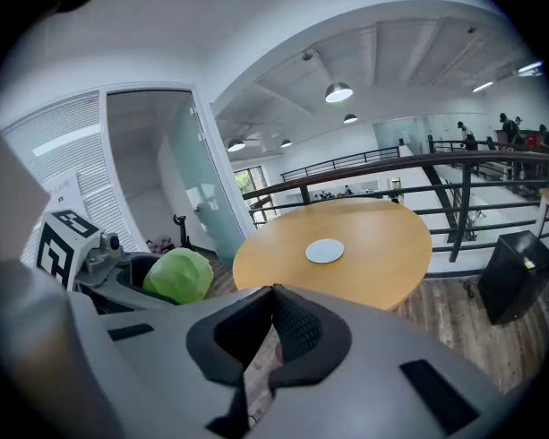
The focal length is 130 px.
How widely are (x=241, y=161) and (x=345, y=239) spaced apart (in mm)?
5274

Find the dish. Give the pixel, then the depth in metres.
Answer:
(324, 251), 0.516 metres

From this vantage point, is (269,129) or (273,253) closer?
(273,253)

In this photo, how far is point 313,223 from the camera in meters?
0.799

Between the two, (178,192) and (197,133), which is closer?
(197,133)

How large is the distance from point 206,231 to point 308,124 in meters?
6.318

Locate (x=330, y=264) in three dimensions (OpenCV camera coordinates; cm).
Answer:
(19.9, 16.0, 44.4)

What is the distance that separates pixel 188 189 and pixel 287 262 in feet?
6.323

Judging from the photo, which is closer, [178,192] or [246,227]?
[246,227]

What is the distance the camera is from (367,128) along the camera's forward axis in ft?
14.589

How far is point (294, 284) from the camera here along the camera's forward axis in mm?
423

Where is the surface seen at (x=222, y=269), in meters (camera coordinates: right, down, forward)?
(-0.868, 0.833, 2.109)

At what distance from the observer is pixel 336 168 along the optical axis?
588.8 centimetres

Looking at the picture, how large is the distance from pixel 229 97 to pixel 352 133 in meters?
5.897

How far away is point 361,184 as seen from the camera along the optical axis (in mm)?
5324

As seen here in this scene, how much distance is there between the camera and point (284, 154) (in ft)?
22.291

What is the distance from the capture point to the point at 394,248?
379 mm

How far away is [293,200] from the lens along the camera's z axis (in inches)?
238.44
